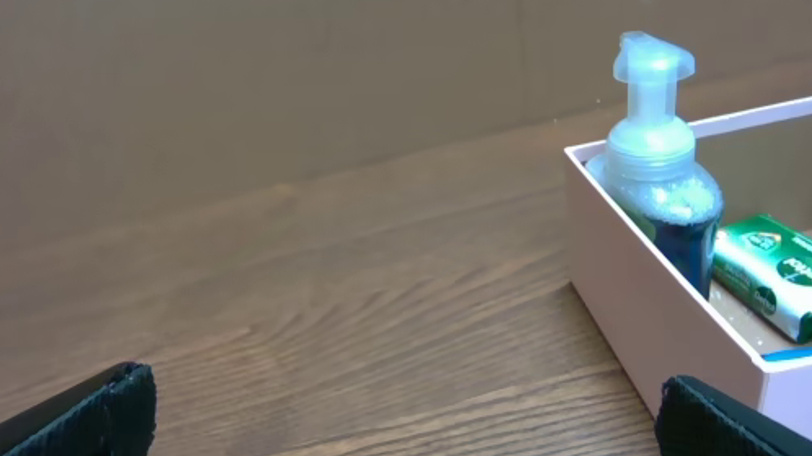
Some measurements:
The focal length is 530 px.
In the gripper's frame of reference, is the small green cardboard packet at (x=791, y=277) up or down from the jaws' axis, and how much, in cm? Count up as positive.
-9.3
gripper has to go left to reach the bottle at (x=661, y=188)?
No
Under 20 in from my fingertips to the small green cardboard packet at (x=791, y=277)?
Yes
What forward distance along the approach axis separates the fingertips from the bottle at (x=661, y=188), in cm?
16.7
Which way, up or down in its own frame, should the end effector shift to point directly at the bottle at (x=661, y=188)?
down
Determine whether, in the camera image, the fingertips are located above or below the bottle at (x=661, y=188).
Below
